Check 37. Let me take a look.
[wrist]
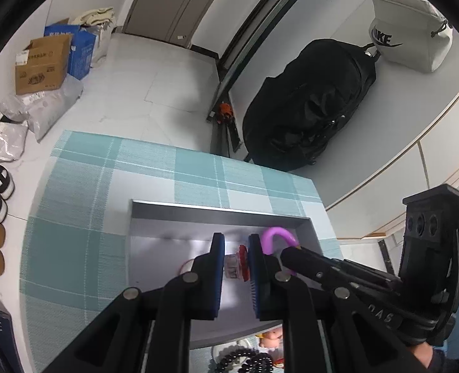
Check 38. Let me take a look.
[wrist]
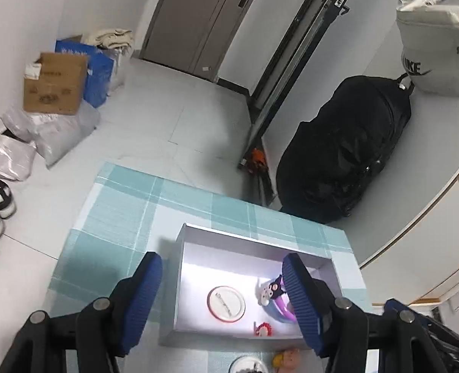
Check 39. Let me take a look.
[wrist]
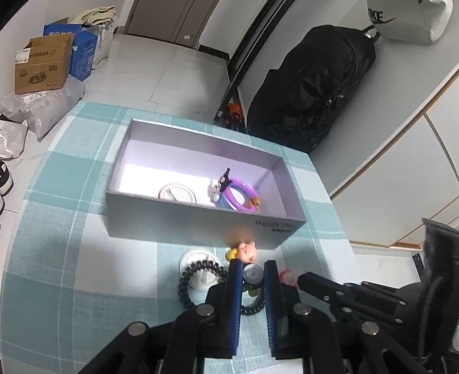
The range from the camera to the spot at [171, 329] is 2.6 inches.
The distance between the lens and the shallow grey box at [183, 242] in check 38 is 7.4 inches.
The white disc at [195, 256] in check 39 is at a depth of 7.9 inches.
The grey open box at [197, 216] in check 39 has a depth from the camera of 6.8 inches.
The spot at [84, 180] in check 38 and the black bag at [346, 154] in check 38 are 33.9 inches apart.
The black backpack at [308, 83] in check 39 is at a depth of 18.5 inches.
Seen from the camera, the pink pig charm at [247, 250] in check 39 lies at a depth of 8.1 inches.
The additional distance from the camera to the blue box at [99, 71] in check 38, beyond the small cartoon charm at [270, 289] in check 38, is 27.7 inches.
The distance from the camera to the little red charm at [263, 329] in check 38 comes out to 8.0 inches.
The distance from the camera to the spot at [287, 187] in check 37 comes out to 12.9 inches.
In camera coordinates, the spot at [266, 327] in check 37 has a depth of 4.7 inches.
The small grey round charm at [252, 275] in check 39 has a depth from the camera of 4.2 inches.
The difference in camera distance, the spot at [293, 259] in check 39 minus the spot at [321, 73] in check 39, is -7.6 inches.
